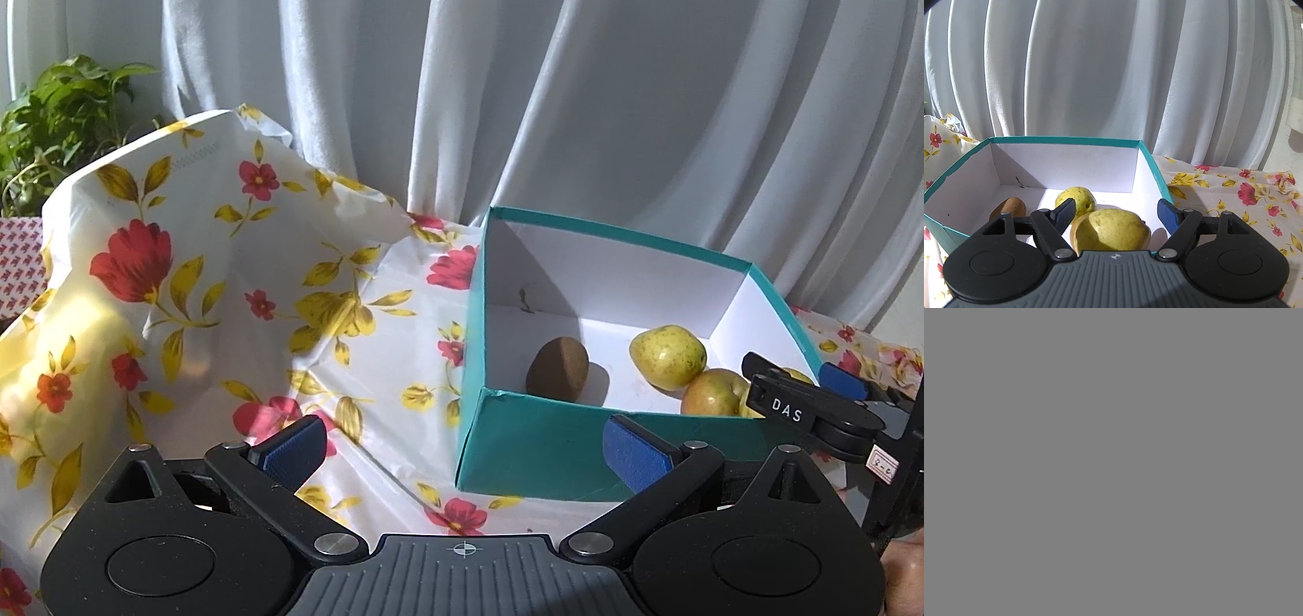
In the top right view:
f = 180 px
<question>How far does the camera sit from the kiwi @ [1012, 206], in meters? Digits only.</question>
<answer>0.22</answer>
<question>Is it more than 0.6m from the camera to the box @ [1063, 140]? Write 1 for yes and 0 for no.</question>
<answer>0</answer>
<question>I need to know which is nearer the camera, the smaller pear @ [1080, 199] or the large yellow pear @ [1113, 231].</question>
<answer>large yellow pear</answer>
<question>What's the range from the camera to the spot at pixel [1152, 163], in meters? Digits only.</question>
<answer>0.23</answer>
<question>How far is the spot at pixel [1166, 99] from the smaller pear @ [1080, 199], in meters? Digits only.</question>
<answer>0.31</answer>
